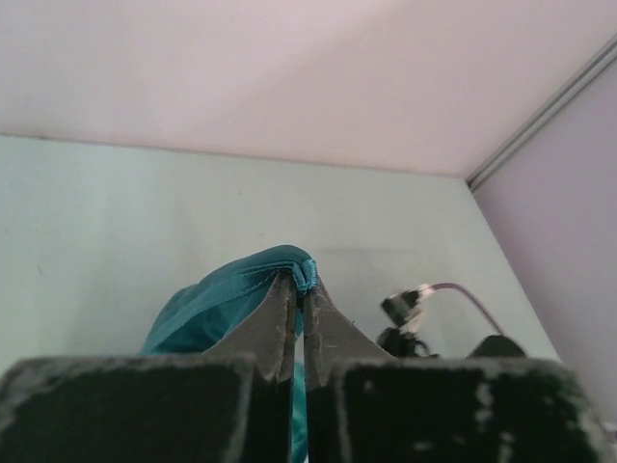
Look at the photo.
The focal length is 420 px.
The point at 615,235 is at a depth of 0.782 m.
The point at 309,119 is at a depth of 0.764 m.
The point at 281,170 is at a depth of 0.822 m.
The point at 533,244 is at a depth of 0.934 m.
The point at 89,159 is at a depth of 0.668 m.
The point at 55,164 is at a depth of 0.638 m.
